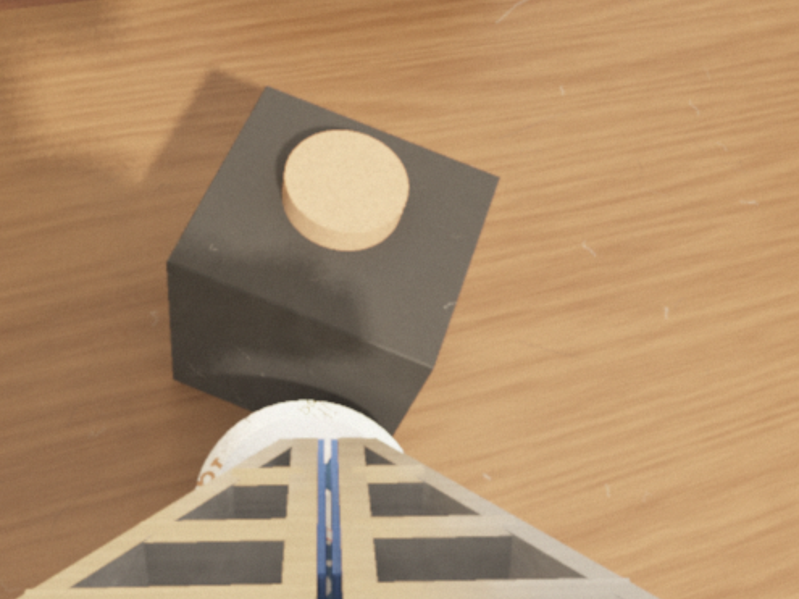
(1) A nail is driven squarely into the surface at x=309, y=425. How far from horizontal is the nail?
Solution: 6 deg
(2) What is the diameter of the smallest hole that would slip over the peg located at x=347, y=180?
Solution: 1.2 inches
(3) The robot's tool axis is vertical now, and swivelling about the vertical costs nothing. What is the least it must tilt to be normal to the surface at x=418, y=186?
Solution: 0 deg
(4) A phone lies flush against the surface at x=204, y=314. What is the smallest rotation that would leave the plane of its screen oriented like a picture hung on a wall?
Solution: 0 deg
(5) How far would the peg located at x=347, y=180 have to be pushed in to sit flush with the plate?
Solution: 0.3 inches
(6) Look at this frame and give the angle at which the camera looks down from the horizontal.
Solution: 59 deg
